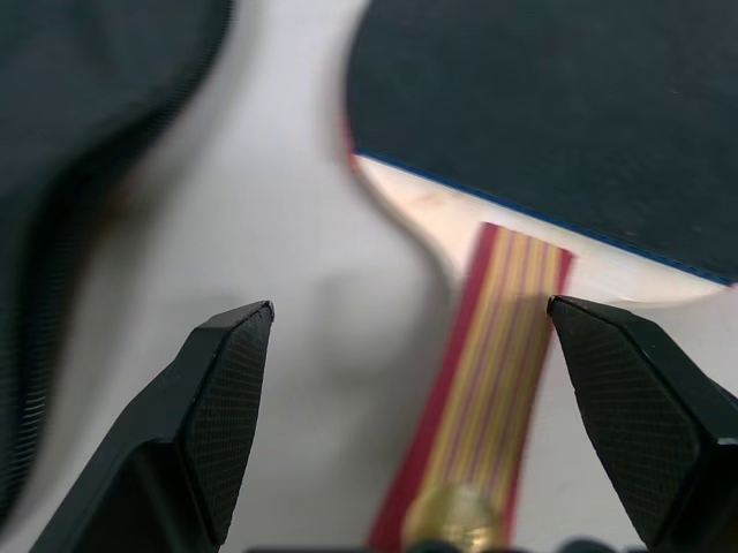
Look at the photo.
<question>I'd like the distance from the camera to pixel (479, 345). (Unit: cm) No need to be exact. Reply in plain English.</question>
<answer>The distance from the camera to pixel (479, 345) is 11 cm.</answer>
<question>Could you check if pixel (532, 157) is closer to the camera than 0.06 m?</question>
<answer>No</answer>
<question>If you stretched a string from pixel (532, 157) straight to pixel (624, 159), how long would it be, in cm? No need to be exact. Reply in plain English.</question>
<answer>Measured in 3D, the distance from pixel (532, 157) to pixel (624, 159) is 3 cm.</answer>
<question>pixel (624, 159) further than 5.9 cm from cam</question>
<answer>Yes</answer>
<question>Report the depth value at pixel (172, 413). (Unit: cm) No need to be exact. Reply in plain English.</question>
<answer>Pixel (172, 413) has a depth from the camera of 6 cm.</answer>
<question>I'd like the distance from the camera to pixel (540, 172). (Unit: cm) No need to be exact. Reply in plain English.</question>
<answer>Pixel (540, 172) appears at a camera distance of 14 cm.</answer>
